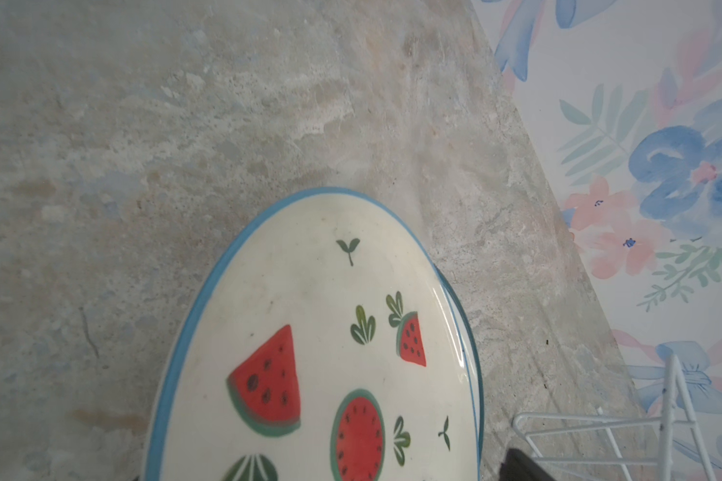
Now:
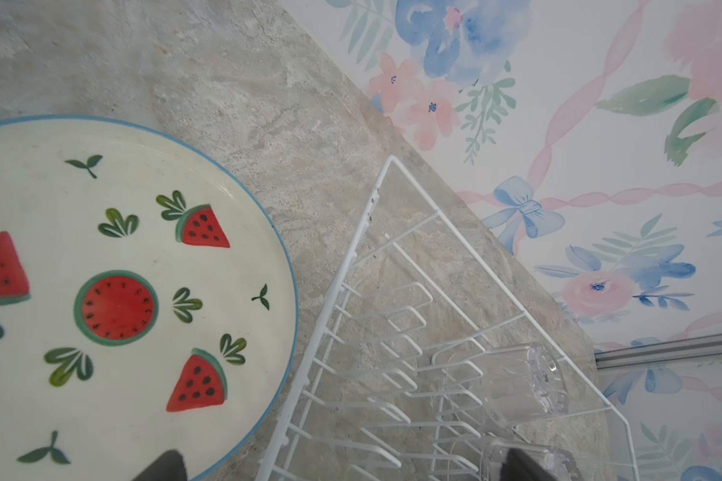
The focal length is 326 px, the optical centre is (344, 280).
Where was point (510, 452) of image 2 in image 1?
on the gripper
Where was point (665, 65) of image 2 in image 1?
out of view
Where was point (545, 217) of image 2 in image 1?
[709, 395]
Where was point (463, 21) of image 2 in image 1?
[714, 179]
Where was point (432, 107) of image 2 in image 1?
[629, 242]
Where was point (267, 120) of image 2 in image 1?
[489, 217]
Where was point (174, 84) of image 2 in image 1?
[435, 166]
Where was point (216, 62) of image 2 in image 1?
[465, 150]
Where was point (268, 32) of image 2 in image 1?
[502, 127]
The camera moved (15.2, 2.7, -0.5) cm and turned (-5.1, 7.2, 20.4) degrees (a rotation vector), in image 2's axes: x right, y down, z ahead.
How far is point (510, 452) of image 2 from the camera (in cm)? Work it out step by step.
Same point in image 1: it moves with the camera, so can't triangulate
Estimated depth: about 9.1 cm
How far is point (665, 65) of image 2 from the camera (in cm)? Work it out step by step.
Same point in image 1: out of view, so can't triangulate
Estimated depth: about 37.8 cm
